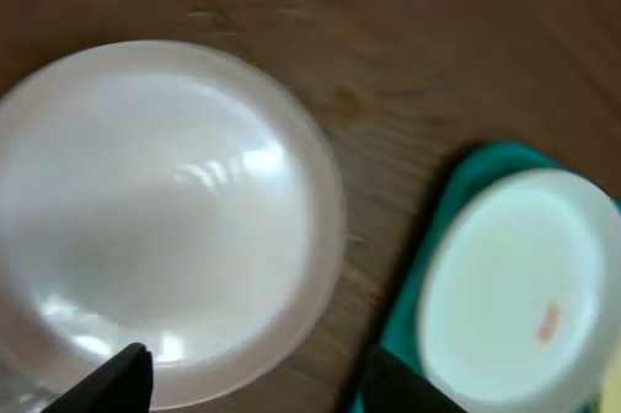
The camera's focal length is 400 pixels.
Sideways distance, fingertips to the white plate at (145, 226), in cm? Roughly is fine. Left: 6 centimetres.
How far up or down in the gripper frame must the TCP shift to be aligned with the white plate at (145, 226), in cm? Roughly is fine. Down: 3 centimetres.
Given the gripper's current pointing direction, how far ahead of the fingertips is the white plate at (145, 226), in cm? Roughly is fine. Approximately 13 centimetres.
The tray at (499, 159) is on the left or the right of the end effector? Right.
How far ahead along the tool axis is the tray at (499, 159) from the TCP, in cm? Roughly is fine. Approximately 19 centimetres.
